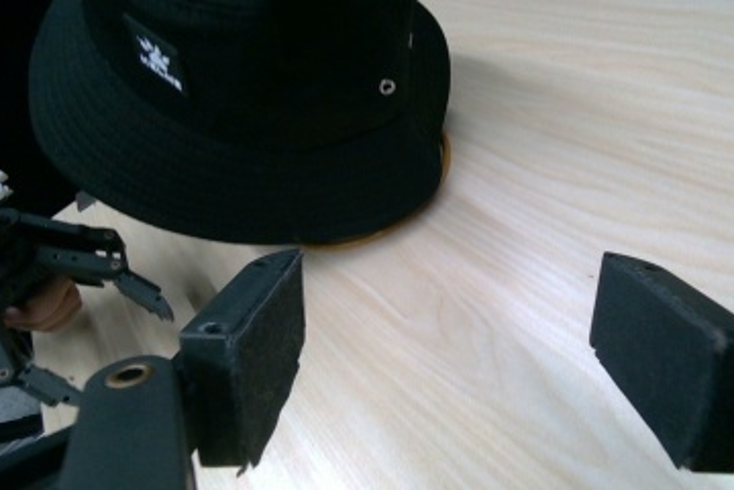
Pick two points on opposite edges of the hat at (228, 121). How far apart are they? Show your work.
Real size ≈ 25.7 cm
Edges: (33, 121), (443, 121)
Apparent size = 443 − 33 = 410 px
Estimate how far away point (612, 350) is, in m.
0.093
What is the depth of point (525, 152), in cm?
32.6
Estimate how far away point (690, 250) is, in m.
0.238
